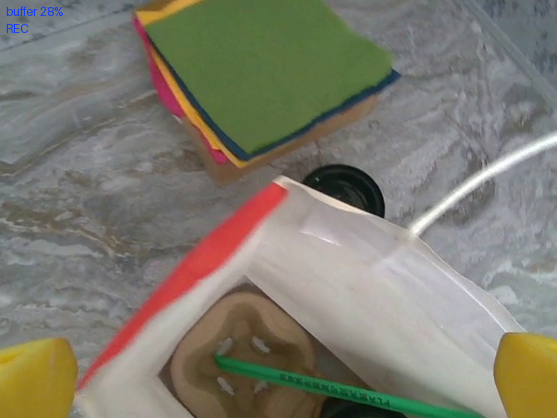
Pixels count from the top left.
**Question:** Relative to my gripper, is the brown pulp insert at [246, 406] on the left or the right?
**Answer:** That's left.

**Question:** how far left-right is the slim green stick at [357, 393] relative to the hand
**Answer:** Maybe 2.1 in to the right.

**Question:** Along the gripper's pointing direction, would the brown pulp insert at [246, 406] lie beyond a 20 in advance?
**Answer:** No.

